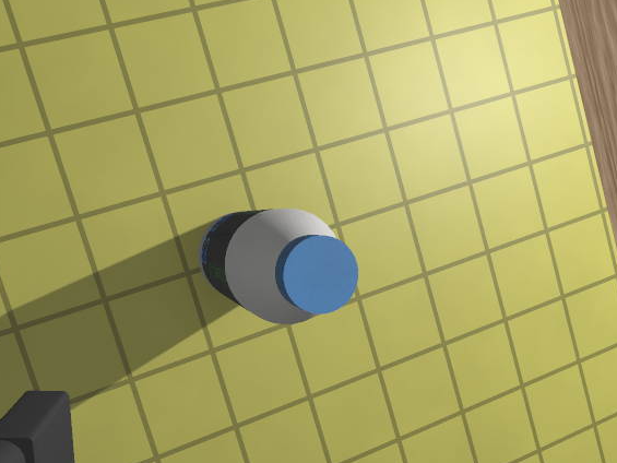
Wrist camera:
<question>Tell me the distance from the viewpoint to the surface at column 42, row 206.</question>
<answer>14.3 in</answer>
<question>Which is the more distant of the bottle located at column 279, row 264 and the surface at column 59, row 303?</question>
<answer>the surface at column 59, row 303</answer>
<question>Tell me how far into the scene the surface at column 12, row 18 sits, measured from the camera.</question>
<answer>14.1 in</answer>
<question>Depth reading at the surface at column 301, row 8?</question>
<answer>16.0 in</answer>
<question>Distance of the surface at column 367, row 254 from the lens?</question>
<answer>16.6 in</answer>
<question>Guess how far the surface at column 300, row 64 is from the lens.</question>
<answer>16.0 in</answer>
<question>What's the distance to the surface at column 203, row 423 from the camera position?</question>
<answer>15.4 in</answer>
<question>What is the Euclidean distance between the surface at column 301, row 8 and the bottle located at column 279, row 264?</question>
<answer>8.5 in</answer>
